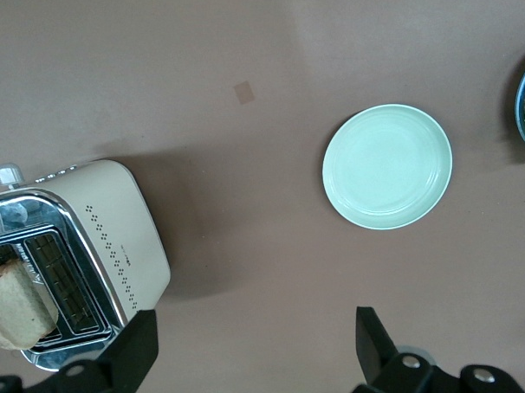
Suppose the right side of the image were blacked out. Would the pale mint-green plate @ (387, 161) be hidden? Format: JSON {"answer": "yes"}
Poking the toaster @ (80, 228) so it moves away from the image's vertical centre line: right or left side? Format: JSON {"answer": "right"}
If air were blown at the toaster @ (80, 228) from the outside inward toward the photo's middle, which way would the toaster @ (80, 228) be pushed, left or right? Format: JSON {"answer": "right"}
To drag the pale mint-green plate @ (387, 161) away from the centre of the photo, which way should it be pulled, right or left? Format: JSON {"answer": "right"}
